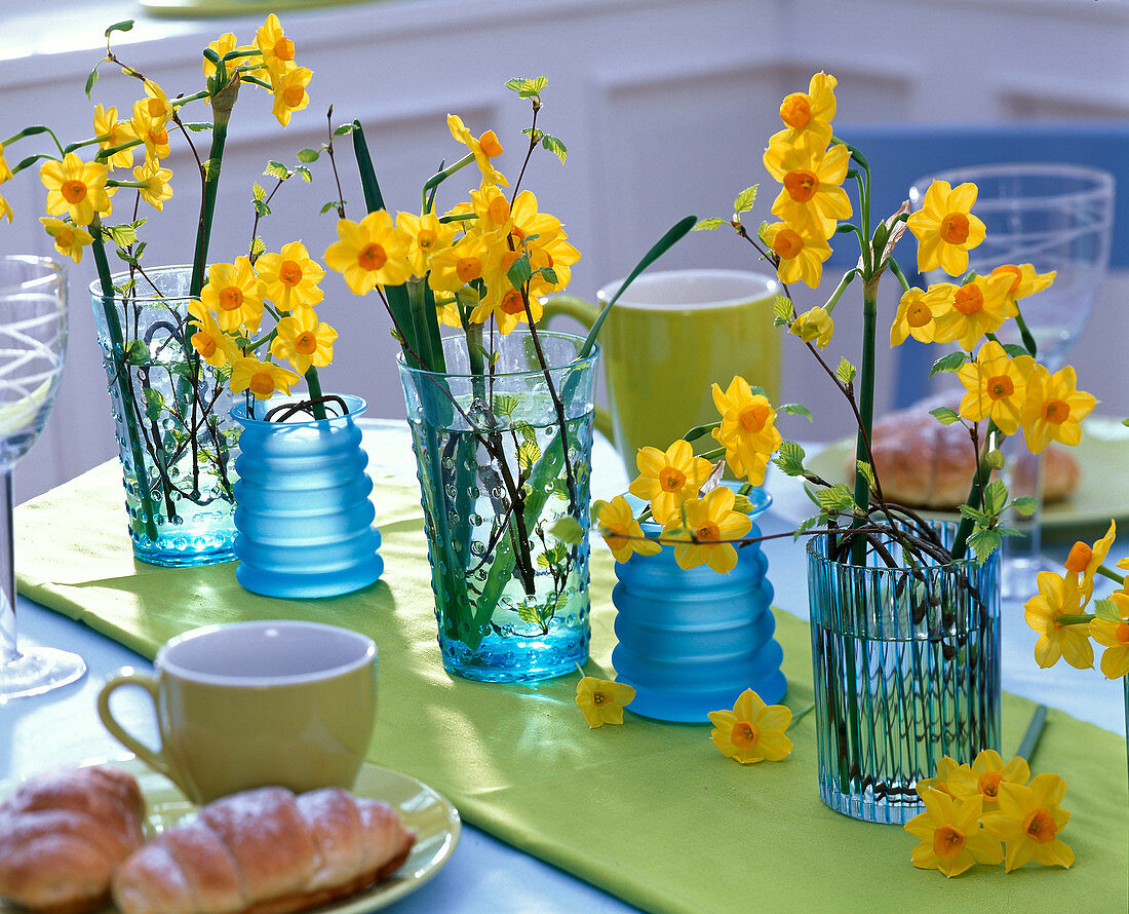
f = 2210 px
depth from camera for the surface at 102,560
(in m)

1.173

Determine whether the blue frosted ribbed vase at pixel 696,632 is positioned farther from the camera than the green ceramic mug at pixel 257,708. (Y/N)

Y.

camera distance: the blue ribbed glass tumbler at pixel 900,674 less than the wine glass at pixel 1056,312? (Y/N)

Y.

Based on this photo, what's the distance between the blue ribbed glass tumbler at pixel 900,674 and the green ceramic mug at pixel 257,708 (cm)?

25.7

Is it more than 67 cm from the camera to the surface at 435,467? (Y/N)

Y.

